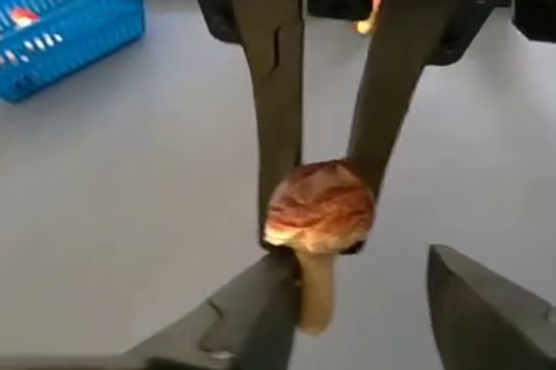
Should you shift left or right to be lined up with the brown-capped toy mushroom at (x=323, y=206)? Left
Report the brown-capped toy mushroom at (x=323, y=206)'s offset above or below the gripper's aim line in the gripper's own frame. 2.1 cm up
